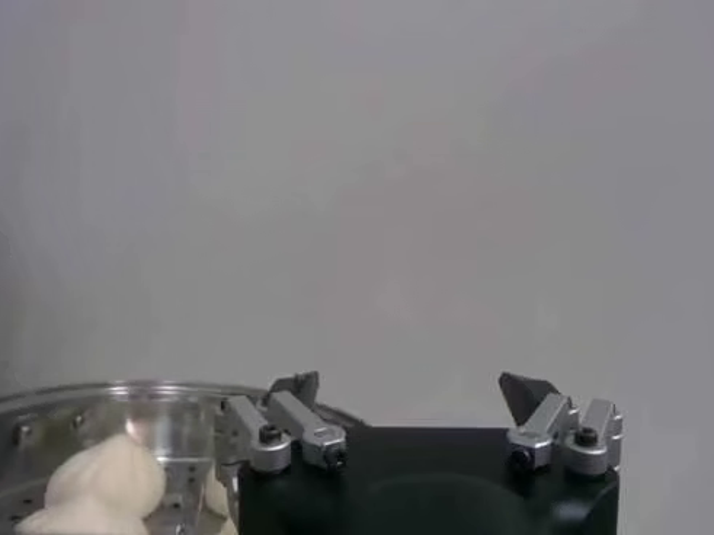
**Please verify whether the lens is less than 120 cm from the point at (122,285). True or false?**
true

**between the point at (339,227) and the point at (496,452) which is further from camera**
point at (339,227)

**Out of the point at (125,358) and the point at (162,442), which is closer in?**
point at (162,442)

